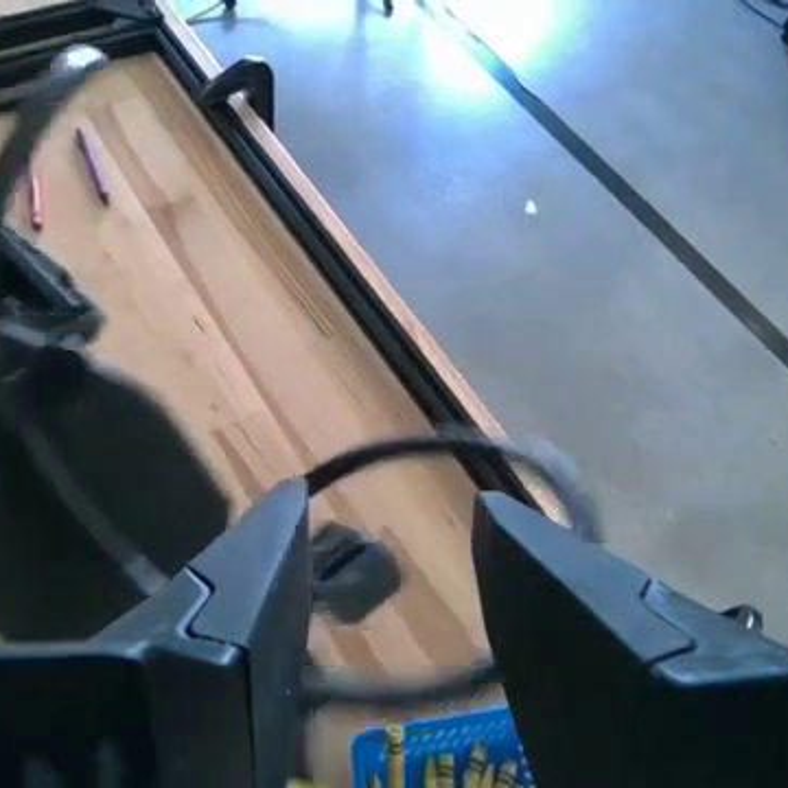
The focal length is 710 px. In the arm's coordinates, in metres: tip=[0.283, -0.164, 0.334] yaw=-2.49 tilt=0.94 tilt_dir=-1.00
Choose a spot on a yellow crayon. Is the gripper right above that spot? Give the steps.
Yellow crayon: at (397, 729)
Where the gripper would land: (299, 759)
Gap right in the picture: about 0.047 m
Gap up in the picture: about 0.009 m
Picture right, in the arm's axes = (cos(yaw), sin(yaw)) = (cos(-2.49), sin(-2.49)) = (-0.795, -0.606)
Picture up, in the arm's axes = (-sin(yaw), cos(yaw)) = (0.606, -0.795)
Move = gap right * picture right + gap up * picture up = 0.047 * (-0.795, -0.606) + 0.009 * (0.606, -0.795) = (-0.032, -0.036) m
Target = tip + move = (0.283, -0.164) + (-0.032, -0.036) = (0.251, -0.200) m
Distance to move = sqrt((-0.032)^2 + (-0.036)^2) = 0.048 m
Lined up (within 0.02 m)? 0.048 >= 0.02, so no
